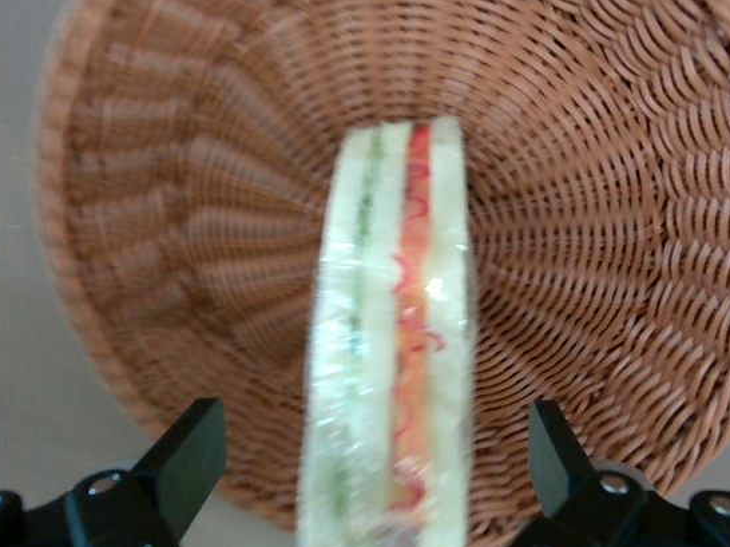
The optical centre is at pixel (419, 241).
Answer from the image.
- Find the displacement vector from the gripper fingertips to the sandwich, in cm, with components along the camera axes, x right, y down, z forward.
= 0.3, -1.3, -0.6
